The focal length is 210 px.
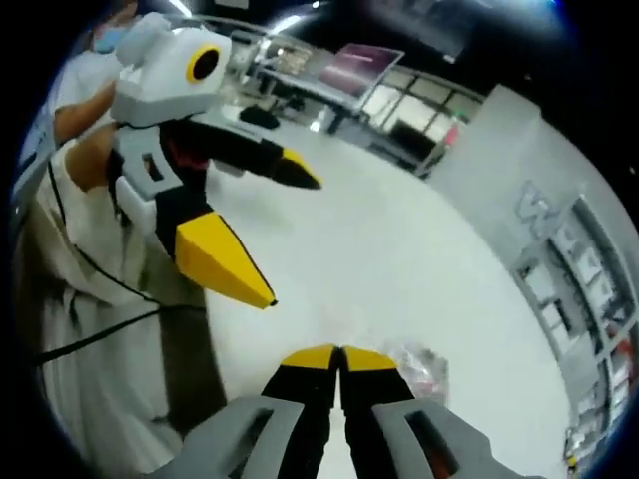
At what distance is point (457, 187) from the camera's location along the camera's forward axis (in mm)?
2341

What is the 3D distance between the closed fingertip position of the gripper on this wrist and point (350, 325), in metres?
0.033

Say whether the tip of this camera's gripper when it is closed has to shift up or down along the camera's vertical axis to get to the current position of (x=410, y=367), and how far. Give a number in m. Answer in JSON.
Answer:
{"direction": "down", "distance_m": 0.027}

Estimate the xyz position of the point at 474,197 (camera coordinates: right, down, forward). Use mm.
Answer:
(1791, -658, 2202)

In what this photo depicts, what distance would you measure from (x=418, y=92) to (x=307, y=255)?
15.361 ft

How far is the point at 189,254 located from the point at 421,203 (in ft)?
2.119

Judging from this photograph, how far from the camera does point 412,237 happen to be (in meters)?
0.360

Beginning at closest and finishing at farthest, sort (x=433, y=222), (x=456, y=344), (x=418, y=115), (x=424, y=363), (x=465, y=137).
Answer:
1. (x=424, y=363)
2. (x=456, y=344)
3. (x=433, y=222)
4. (x=465, y=137)
5. (x=418, y=115)

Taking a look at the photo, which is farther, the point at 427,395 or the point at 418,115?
the point at 418,115

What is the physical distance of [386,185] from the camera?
1.711ft

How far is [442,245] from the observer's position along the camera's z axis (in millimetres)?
427

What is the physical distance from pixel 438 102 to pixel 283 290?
443.2 cm

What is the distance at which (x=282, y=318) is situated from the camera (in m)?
0.135

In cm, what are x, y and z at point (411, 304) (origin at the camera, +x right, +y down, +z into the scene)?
(8.7, 6.3, 22.0)

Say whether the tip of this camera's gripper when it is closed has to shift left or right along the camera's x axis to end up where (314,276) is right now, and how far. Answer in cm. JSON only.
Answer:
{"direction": "left", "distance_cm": 2.8}

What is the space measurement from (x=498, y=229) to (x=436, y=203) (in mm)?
2022

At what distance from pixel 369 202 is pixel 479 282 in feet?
1.079

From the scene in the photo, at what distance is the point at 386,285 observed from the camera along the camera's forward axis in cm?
22.0

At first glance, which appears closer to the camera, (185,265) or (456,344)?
(185,265)

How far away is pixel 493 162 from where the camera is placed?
1.930m

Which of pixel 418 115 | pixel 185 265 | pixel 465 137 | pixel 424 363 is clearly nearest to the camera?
pixel 185 265

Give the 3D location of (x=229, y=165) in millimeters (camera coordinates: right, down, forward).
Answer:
(-89, -71, 155)

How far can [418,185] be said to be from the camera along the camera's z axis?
844 millimetres

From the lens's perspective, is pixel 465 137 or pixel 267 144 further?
pixel 465 137

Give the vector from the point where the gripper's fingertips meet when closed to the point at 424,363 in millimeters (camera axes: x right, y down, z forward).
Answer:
(56, 30, 2)

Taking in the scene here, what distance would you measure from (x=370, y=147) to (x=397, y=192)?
1840 millimetres

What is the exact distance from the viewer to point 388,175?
63.5 cm
